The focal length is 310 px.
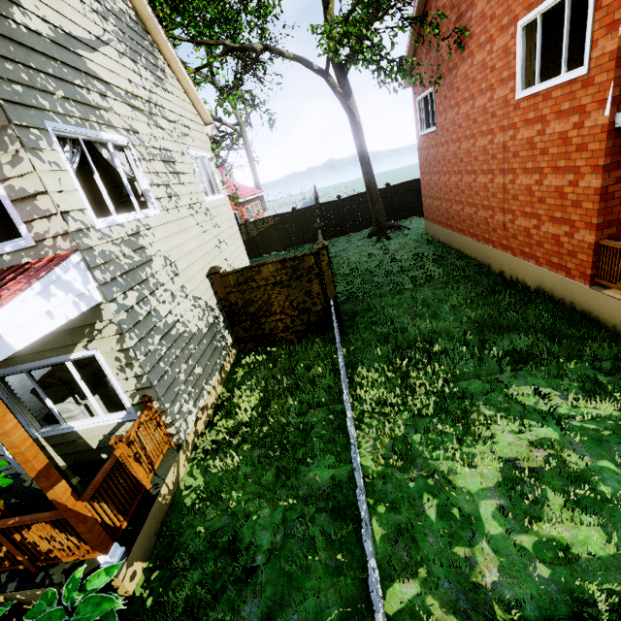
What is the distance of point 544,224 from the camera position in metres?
7.01

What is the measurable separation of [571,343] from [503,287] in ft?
9.56

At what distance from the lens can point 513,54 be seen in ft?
22.4

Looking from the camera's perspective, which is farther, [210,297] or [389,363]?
[210,297]

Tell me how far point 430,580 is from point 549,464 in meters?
2.16

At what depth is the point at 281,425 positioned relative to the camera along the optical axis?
575 cm

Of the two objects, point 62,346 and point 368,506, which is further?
point 62,346

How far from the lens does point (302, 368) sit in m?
7.27

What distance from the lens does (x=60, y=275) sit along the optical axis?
3.76m

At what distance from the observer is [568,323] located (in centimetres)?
638

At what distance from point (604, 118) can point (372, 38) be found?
20.4ft

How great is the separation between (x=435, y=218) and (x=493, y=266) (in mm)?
4940

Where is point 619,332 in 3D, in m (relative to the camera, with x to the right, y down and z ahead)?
(5.66, 0.40, 5.69)

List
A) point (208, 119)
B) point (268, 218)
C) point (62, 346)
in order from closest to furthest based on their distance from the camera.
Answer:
point (62, 346), point (208, 119), point (268, 218)

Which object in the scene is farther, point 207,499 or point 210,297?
point 210,297

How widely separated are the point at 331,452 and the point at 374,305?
527 cm

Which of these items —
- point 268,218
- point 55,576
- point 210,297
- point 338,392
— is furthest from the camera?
point 268,218

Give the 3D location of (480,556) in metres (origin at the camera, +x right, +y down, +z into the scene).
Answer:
(1.81, 2.62, 3.30)

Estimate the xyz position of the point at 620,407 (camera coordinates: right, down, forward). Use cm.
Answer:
(441, 137, 442)

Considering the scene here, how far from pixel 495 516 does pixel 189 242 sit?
7.50m

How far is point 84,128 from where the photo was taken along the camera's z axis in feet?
15.4

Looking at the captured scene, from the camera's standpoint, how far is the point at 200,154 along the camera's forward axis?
9469mm

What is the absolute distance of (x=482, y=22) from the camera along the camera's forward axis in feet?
25.1
